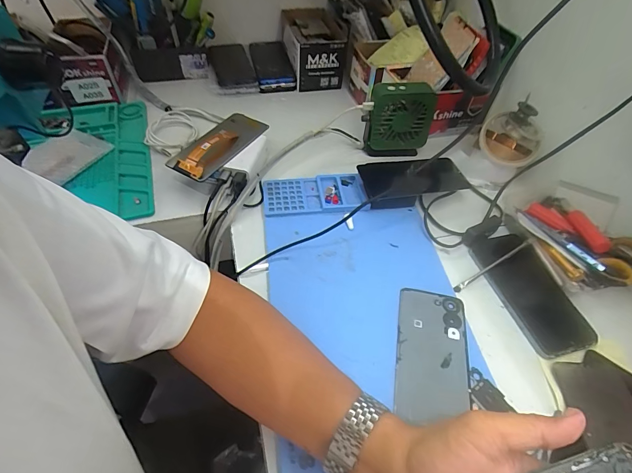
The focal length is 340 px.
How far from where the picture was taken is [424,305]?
396 mm

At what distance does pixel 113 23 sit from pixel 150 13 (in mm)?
79

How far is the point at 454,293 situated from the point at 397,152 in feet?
0.841

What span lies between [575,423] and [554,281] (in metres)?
0.267

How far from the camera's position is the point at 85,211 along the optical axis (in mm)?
253

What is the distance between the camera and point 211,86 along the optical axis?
0.663 meters

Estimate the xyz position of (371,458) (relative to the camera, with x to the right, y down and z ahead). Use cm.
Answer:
(3.9, 15.4, 23.6)

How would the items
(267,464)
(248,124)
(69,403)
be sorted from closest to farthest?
(69,403) < (267,464) < (248,124)

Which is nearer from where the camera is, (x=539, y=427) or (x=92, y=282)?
(x=539, y=427)

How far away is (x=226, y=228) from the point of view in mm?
458

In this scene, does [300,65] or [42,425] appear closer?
[42,425]

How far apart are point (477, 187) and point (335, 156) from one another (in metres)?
0.233

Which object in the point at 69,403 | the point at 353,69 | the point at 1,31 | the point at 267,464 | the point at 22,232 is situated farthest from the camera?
the point at 353,69

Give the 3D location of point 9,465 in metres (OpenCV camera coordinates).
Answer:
(-0.166, 0.124, 0.186)

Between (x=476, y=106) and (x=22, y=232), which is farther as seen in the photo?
(x=476, y=106)

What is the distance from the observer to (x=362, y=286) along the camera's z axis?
0.405m

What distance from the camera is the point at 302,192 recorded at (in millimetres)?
488

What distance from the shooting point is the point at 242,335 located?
295 mm

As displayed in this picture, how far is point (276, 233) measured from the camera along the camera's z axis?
438 mm

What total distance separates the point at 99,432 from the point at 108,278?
0.381ft

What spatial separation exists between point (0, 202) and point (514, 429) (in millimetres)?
329

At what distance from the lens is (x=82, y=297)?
0.777 feet

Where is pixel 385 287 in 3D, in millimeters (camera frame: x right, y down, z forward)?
(82, 60, 405)
